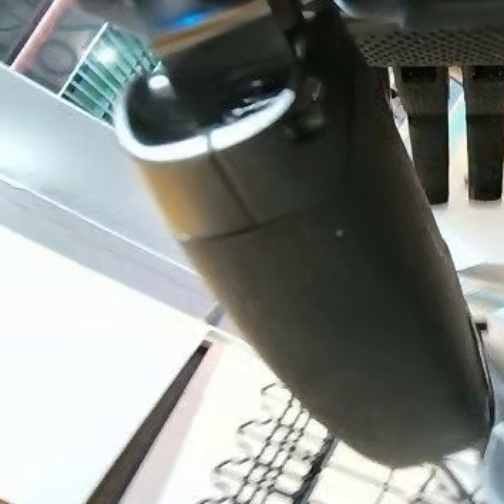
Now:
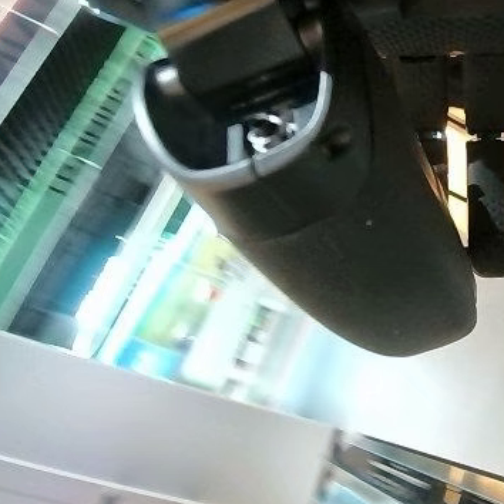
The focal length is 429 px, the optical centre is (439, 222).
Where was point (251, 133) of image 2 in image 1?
moved
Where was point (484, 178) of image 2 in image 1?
moved
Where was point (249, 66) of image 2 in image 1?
on the gripper
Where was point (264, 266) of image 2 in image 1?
on the gripper
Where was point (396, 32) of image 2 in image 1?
on the gripper
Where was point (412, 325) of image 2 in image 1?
on the gripper
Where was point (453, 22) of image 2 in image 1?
on the gripper
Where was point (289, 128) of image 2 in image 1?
moved
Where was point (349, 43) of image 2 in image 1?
on the gripper
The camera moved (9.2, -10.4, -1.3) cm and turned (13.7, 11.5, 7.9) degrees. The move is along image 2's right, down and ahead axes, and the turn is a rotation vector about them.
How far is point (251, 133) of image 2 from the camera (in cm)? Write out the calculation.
In image 1: it moved, so can't triangulate
Estimated depth ≈ 5.8 cm
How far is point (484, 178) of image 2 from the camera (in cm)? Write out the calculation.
In image 1: it moved, so can't triangulate
Estimated depth ≈ 13.1 cm
